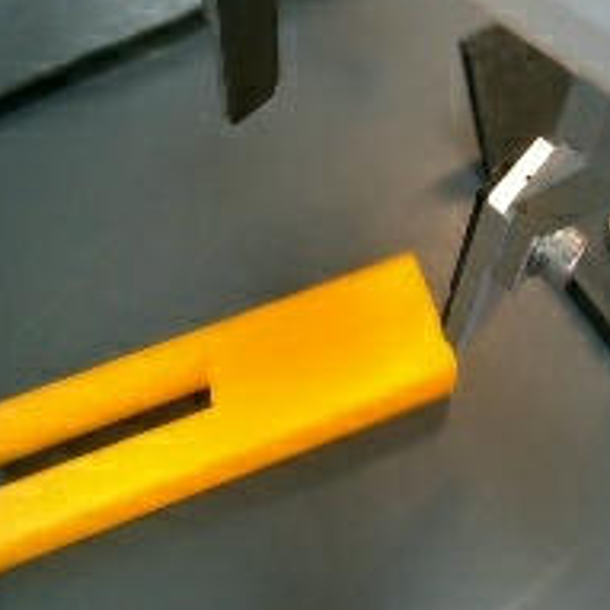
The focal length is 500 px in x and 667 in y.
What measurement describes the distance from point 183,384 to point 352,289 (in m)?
0.06

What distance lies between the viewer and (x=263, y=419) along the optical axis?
0.15m

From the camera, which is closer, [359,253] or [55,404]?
[55,404]

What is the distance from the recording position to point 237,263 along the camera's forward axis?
199 millimetres

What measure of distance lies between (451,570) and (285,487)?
5.2 centimetres

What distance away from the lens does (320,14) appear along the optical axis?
10.66 inches

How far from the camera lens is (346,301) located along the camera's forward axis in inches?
6.60

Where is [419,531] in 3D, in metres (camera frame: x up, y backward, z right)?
(-0.050, -0.148, 0.034)

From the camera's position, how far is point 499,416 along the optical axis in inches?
6.36

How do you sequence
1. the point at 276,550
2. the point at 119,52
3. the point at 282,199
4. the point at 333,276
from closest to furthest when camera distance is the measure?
the point at 276,550 → the point at 333,276 → the point at 282,199 → the point at 119,52

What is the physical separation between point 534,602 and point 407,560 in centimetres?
3.5

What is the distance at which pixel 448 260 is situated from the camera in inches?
7.51

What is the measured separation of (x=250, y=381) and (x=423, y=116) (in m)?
0.13

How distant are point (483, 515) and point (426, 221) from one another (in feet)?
0.29

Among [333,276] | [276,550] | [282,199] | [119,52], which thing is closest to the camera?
[276,550]

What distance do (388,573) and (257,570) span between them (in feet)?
0.12

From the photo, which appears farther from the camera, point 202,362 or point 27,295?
point 27,295

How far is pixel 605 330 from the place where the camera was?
0.552 feet

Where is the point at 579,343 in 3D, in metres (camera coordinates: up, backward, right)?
(-0.010, -0.171, 0.095)

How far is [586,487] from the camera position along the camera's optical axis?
149 millimetres

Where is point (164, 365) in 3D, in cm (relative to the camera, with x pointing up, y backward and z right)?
(-1.5, -16.4, -4.6)

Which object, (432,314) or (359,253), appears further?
(359,253)

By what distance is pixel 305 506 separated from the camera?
0.15 metres
